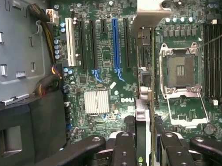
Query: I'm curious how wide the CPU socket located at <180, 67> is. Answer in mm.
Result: 76 millimeters
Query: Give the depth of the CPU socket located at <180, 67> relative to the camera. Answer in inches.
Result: Around 12.5 inches.
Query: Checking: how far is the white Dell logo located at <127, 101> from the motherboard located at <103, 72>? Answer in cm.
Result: That's roughly 7.0 centimeters.
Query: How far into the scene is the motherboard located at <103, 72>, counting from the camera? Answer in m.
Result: 0.320 meters from the camera.
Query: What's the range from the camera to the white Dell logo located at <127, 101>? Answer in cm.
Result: That's 32.3 centimeters.
